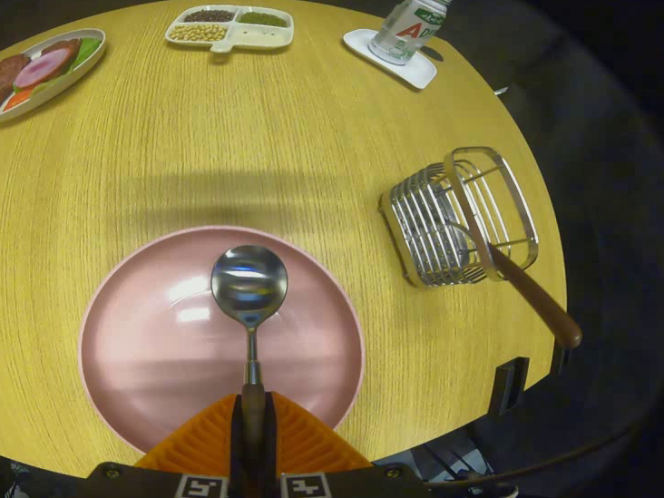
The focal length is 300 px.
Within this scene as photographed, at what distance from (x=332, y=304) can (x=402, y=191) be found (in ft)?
0.38

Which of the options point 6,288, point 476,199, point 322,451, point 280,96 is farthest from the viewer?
point 476,199

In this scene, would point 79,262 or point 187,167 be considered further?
point 187,167

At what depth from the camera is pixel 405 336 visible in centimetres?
24.5

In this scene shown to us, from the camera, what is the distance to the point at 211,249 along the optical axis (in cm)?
18.6

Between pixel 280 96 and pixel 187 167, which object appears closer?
pixel 187 167

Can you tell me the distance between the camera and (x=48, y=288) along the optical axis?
0.15 meters

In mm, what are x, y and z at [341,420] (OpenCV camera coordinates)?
(14, 135, 176)

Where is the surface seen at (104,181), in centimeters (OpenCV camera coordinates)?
(-17.8, -7.1, 18.5)

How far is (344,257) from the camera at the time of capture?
239 mm

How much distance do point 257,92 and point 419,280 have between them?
0.811 feet

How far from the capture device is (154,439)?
144 millimetres

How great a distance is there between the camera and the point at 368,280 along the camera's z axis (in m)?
0.24

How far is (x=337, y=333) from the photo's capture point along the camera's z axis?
0.20 metres

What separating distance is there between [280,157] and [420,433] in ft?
1.07

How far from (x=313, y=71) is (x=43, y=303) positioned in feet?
1.23

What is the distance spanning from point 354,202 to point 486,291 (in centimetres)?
18.1

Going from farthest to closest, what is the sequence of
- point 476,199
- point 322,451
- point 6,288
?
1. point 476,199
2. point 6,288
3. point 322,451

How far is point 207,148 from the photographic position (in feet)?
0.72

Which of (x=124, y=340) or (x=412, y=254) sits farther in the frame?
(x=412, y=254)

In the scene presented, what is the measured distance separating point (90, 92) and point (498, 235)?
48.4 centimetres

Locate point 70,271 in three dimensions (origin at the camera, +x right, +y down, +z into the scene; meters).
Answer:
(-0.197, 0.014, 0.162)

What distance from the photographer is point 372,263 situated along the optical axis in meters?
0.25
